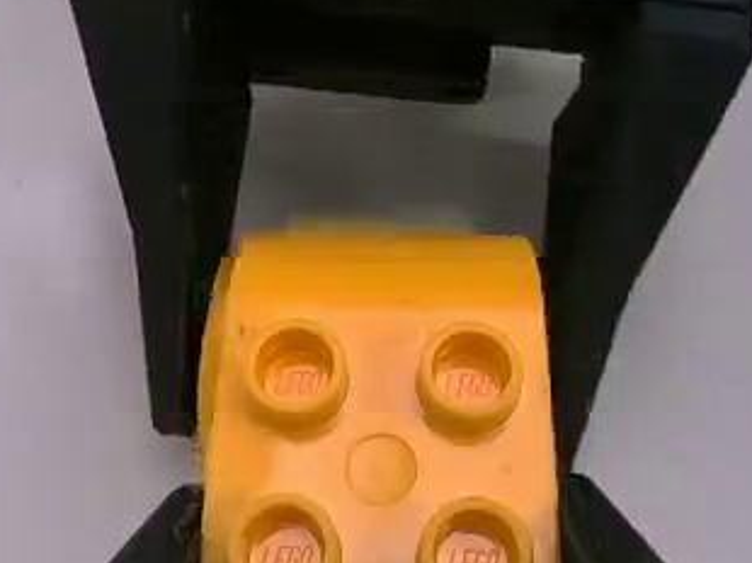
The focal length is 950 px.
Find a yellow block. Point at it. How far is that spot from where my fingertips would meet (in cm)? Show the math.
Where the fingertips would meet: at (382, 532), depth ≈ 9.5 cm
Yellow block: at (382, 433), depth ≈ 8.8 cm
Forward = object depth − fingertip depth = 8.8 − 9.5 = -0.7 cm
Right of the fingertips ≈ 0.0 cm
Down from the fingertips ≈ -1.2 cm
Total distance = √(forward² + right² + down²) = √((-0.7)² + 0.0² + (-1.2)²) = 1.4 cm
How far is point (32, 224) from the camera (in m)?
0.207
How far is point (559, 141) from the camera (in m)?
0.189
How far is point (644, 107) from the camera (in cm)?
14.4
